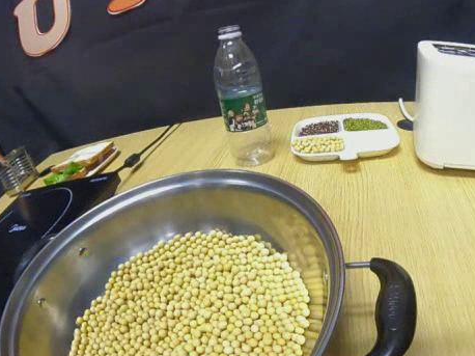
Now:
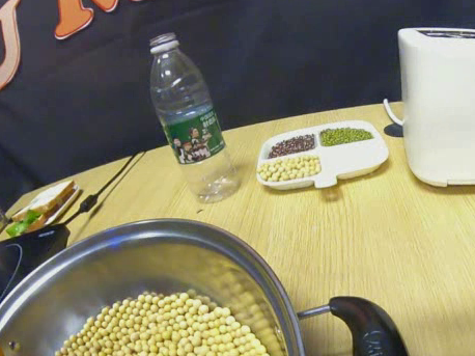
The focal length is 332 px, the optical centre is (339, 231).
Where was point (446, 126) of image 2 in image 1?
[448, 124]
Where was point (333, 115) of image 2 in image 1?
[355, 107]
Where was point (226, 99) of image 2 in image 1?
[261, 84]
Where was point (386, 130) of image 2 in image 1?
[399, 123]
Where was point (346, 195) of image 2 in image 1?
[363, 169]
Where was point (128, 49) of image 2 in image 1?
[176, 31]
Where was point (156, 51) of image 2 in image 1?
[223, 38]
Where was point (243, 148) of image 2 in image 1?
[277, 127]
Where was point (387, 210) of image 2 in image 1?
[395, 183]
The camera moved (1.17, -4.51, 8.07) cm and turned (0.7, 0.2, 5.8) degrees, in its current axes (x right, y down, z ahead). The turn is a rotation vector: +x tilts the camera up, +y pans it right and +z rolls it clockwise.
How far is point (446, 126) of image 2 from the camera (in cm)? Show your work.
In image 1: (448, 124)
Lens distortion: too large to triangulate
Depth by eye: about 25.4 cm
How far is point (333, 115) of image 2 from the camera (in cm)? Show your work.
In image 1: (355, 107)
Lens distortion: too large to triangulate
Depth by eye: about 52.5 cm
